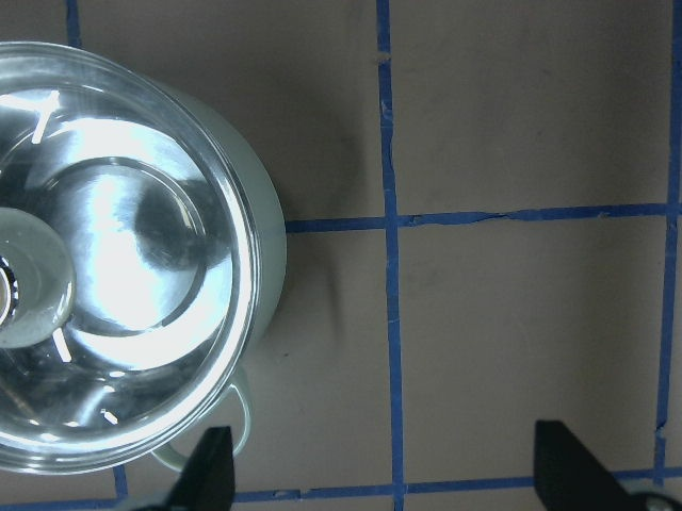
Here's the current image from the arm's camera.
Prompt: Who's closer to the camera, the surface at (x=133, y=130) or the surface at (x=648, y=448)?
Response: surface at (x=133, y=130)

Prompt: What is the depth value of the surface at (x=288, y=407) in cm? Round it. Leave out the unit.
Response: 42

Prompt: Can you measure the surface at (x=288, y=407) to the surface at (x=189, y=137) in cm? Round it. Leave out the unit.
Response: 25

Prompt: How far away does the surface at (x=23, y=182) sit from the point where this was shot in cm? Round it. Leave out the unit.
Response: 34

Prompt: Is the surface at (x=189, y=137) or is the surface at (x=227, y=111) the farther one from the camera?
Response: surface at (x=227, y=111)

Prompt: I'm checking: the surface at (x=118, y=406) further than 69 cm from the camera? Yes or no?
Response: No.

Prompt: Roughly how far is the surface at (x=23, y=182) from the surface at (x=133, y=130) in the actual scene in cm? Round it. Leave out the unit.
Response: 9

